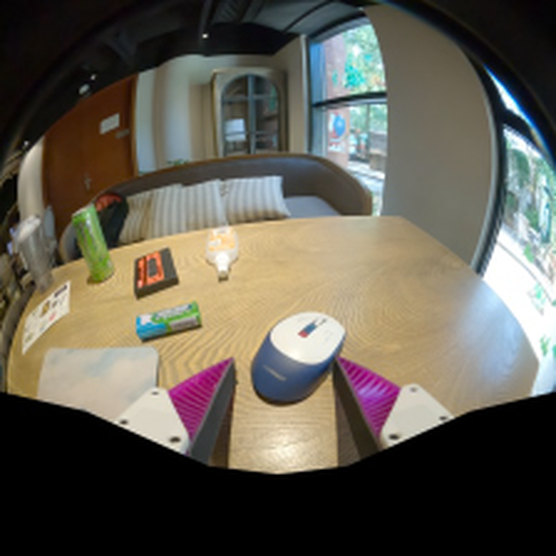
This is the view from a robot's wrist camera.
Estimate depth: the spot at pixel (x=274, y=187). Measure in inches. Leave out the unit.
45.8

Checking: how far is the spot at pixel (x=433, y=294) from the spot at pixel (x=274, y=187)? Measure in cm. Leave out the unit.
106.4

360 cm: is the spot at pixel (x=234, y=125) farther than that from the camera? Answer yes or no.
no

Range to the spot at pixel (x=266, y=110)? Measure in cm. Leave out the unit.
201.6

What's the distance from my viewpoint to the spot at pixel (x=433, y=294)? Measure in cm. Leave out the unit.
28.9

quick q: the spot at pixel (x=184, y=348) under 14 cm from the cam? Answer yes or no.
no

